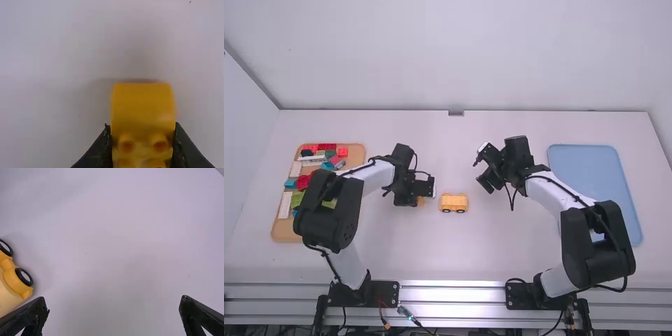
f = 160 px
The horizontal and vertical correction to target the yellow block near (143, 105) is 0.2 inches to the right and 1.0 inches up.
